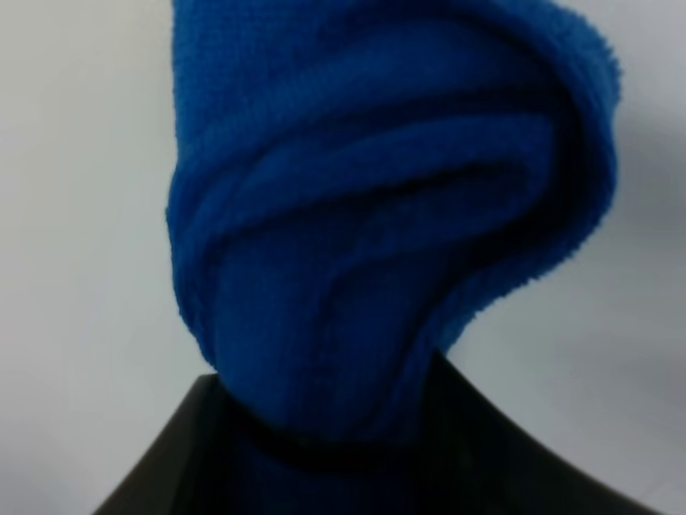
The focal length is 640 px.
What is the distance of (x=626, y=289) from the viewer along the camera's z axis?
0.19 m

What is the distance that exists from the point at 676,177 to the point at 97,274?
24.3cm

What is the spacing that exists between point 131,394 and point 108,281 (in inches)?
2.07

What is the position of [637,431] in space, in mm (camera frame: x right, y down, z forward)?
(85, 49, 186)

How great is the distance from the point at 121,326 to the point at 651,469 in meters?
0.22

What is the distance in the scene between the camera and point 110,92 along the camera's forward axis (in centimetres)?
29.9

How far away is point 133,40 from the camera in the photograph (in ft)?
0.95

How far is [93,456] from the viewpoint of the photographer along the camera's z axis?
0.31m

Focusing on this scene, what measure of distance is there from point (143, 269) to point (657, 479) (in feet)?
0.70

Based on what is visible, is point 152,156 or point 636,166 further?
point 152,156

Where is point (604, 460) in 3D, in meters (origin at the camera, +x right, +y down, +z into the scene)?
(0.077, 0.058, 0.191)

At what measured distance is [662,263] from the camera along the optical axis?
0.593 ft

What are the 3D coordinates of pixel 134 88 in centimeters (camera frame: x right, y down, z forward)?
(-9.2, -7.7, 29.0)

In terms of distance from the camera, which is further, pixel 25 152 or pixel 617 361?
pixel 25 152

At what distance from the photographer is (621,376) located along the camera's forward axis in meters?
0.19

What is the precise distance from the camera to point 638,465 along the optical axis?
186 mm

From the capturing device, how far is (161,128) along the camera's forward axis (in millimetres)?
280

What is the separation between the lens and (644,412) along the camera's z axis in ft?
0.61

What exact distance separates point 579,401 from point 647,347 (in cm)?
2.6

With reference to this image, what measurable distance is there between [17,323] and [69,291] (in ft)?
0.15
